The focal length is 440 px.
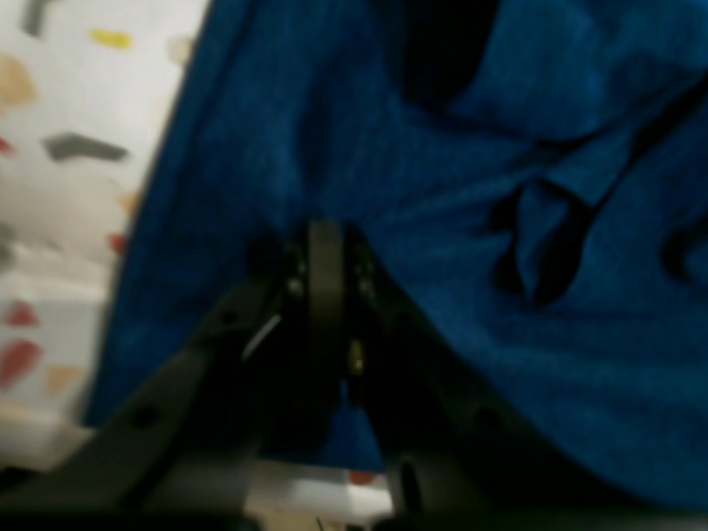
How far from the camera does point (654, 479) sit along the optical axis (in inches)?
5.60

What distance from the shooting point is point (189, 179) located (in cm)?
11.6

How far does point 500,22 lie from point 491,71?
0.01 metres

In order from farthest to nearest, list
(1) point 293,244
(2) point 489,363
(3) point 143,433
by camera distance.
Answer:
(2) point 489,363 → (1) point 293,244 → (3) point 143,433

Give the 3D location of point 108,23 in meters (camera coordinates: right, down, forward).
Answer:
(-0.065, -0.064, 0.112)

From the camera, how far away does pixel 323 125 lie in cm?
12.0

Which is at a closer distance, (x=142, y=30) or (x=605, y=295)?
(x=142, y=30)

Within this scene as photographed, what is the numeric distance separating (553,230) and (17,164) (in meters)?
0.15

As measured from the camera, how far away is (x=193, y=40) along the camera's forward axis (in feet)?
0.38

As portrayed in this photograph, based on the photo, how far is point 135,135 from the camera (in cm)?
11.6

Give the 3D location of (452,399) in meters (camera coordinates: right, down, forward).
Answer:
(0.015, 0.020, 0.067)

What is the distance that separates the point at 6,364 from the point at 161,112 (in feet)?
0.25

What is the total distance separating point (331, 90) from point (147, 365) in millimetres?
88

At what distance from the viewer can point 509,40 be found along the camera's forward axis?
11.6 cm

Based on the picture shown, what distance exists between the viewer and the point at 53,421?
0.331ft

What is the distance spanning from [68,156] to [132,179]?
1.7 cm

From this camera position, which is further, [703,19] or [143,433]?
[703,19]

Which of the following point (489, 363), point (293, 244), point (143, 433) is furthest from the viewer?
point (489, 363)

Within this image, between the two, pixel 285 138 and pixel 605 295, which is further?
pixel 605 295

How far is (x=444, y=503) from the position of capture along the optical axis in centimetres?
6.5

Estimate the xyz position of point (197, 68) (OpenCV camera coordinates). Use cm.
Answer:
(-4.3, -5.4, 11.7)

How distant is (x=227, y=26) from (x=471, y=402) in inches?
4.42

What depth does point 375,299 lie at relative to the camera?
0.297ft
